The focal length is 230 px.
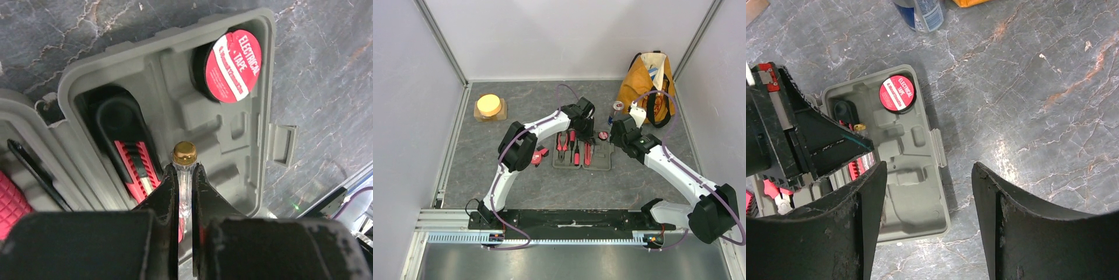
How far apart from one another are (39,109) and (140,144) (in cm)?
5.3

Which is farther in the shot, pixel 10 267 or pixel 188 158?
pixel 188 158

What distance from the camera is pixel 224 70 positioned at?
13.2 cm

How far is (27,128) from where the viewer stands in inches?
3.60

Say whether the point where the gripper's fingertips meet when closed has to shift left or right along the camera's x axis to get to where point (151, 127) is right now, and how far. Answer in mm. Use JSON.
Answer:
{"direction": "left", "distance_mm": 22}

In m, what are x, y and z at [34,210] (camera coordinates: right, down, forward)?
(-0.083, 0.037, 0.121)

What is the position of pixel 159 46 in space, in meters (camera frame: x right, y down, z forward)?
(-0.014, -0.043, 0.103)

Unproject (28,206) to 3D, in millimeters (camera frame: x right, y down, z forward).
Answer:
(-84, 34, 117)

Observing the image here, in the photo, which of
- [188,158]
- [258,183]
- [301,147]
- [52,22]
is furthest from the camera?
[301,147]

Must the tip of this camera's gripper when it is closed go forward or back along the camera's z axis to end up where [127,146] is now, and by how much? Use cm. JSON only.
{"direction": "back", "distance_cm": 2.3}

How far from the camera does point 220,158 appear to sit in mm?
184

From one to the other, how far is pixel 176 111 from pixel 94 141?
0.173 ft

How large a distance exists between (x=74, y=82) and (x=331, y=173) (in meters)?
0.406

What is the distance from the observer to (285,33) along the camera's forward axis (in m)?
0.169

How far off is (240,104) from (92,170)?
4.25 inches

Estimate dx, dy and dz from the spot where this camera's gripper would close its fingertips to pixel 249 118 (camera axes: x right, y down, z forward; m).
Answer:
(0.049, -0.037, 0.032)

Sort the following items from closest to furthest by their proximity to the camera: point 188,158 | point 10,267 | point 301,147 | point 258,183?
point 10,267, point 188,158, point 258,183, point 301,147

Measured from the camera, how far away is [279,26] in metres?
0.163

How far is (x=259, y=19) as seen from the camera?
12.5cm

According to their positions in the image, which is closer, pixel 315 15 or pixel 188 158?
pixel 188 158

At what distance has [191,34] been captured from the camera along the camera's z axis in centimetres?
10.7

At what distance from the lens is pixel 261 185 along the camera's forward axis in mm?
222

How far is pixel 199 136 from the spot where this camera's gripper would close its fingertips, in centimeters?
2.9

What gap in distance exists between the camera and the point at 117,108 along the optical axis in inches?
4.39

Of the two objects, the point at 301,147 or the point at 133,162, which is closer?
the point at 133,162

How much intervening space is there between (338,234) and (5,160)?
13.0cm

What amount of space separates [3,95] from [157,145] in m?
0.082
